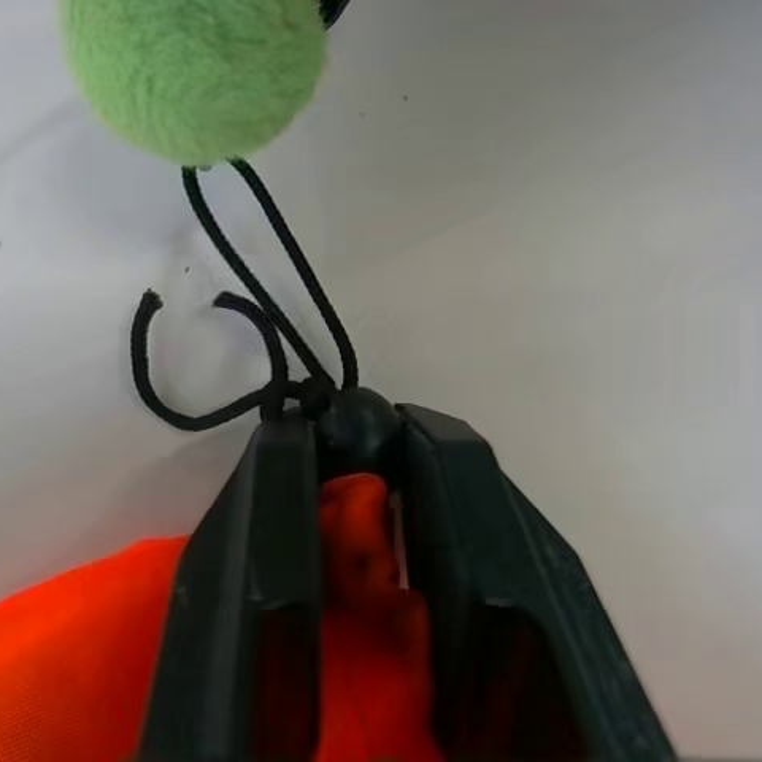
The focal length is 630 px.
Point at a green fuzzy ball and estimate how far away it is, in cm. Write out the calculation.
Pixel: (197, 80)
Opposite edges: (80, 83), (315, 83)
Size in pixels = 315 − 80 = 235 px
Physical size ≈ 3.1 cm
Depth = focal length × physical size / size in pixels = 630 × 3.1 / 235 = 8.3 cm
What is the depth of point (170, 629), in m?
0.060
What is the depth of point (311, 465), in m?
0.077
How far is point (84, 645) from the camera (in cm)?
8.2
